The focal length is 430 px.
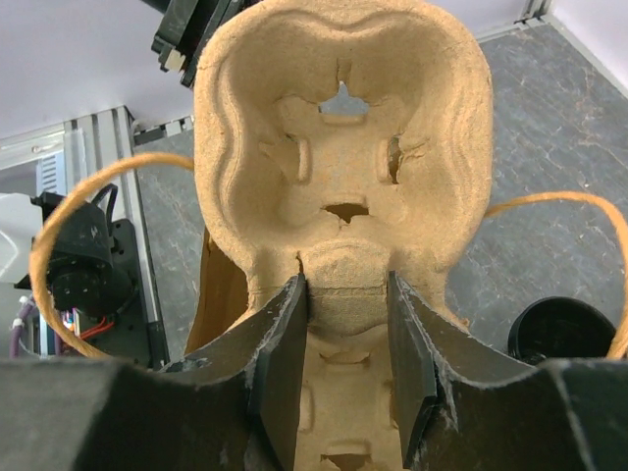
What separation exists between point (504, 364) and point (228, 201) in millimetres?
108

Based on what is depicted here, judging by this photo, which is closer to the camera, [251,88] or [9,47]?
[251,88]

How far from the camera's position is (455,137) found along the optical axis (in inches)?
5.76

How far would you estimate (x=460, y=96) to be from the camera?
0.478ft

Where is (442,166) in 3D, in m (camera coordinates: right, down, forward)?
(0.047, -0.025, 0.151)

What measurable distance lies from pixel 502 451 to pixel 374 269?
105 mm

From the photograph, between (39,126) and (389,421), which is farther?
(39,126)

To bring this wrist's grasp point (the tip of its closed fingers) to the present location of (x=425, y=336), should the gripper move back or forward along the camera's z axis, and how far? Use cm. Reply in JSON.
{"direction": "back", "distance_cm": 6.0}

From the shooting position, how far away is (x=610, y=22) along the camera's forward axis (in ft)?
1.973

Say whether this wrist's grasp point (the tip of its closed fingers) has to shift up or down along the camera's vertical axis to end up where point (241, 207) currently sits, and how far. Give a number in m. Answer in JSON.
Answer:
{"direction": "up", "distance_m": 0.028}

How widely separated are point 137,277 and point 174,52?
0.363 metres

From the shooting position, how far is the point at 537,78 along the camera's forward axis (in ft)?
2.037

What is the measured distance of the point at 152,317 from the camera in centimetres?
49.5

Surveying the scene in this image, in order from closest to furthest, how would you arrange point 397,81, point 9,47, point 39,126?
1. point 397,81
2. point 9,47
3. point 39,126

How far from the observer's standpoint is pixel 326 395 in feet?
0.597

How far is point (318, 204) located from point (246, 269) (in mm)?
50

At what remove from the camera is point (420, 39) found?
150 millimetres

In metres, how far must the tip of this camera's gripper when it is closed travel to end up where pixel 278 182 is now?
0.058

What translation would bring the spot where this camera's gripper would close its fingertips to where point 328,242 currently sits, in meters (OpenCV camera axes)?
(-0.007, -0.015, 0.005)

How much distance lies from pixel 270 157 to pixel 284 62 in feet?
0.121

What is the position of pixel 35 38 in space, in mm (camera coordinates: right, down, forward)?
(-345, -246, 560)

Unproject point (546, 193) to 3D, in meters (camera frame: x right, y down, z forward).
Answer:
(0.288, -0.052, 0.501)

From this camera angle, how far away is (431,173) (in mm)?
159

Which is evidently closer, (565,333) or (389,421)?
(389,421)

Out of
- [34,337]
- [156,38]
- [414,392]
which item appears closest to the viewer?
[414,392]

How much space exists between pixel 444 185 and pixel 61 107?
66.5cm

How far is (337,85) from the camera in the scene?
0.174 m
